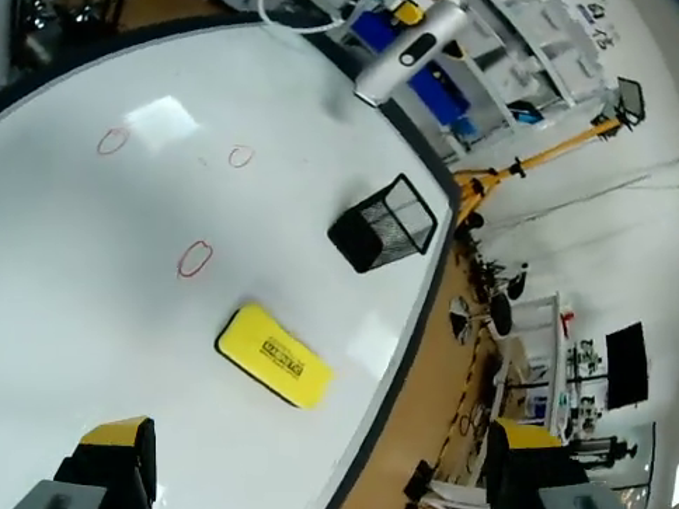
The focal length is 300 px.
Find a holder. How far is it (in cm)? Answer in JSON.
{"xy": [385, 222], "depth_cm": 29.8}
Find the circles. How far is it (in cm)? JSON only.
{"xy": [197, 261], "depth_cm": 25.6}
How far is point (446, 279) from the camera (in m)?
2.04
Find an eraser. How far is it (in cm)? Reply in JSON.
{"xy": [272, 358], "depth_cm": 25.1}
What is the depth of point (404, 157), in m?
0.54
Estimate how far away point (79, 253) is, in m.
0.19
